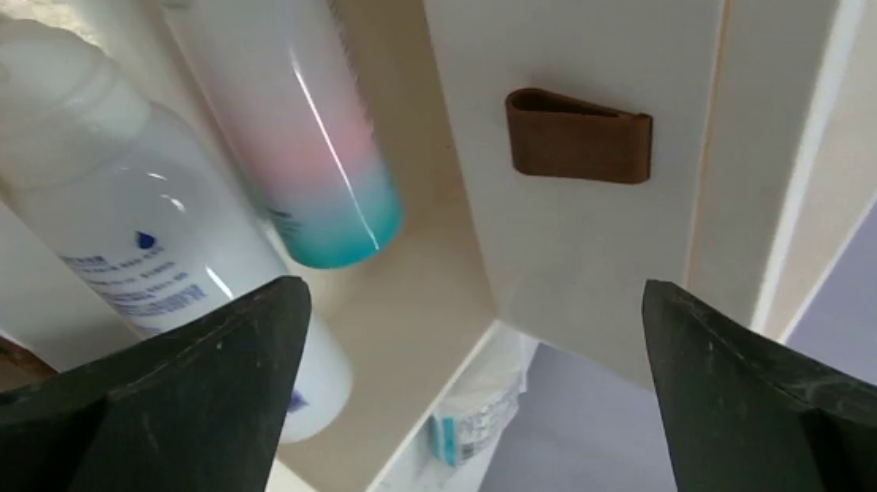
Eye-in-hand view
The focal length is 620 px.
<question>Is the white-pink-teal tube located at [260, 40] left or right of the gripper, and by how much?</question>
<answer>5.8 cm to the left</answer>
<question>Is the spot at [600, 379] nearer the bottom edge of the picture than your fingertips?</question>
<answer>yep</answer>
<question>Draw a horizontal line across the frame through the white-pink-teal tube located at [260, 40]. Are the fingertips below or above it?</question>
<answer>below</answer>
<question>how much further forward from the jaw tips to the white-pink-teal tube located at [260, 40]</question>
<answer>about 6.0 cm</answer>
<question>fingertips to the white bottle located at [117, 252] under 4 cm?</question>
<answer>nope</answer>
